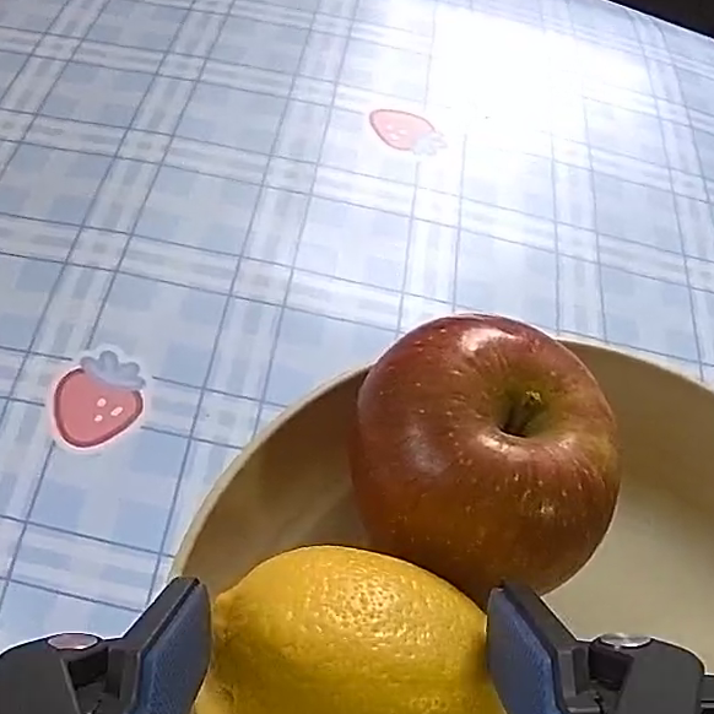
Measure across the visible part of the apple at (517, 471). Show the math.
True size ≈ 6.2 cm
Opposite edges: (358, 388), (611, 521)
Size in the image = √((611 - 358)² + (521 - 388)²) = 286 px
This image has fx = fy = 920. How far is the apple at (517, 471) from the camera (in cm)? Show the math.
Distance = focal length · true size / size in the image = 920 · 6.2 / 286 = 19.9 cm
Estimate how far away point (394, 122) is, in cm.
33.4
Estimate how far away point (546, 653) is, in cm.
11.2
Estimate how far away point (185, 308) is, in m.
0.267
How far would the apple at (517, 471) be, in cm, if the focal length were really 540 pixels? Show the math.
Distance = focal length · true size / size in the image = 540 · 6.2 / 286 = 11.7 cm
